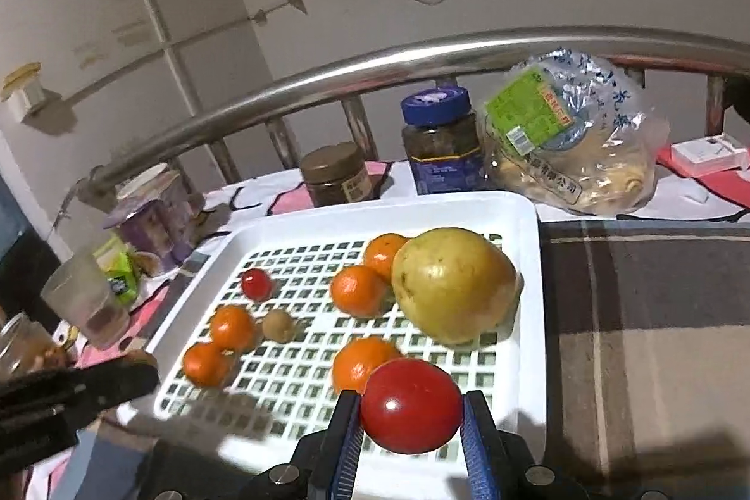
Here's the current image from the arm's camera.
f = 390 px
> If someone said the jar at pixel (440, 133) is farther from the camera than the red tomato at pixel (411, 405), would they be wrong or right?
Right
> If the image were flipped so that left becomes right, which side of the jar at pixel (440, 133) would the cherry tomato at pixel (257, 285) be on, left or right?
Right
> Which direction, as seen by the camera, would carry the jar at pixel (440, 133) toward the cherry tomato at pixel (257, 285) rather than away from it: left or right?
Left
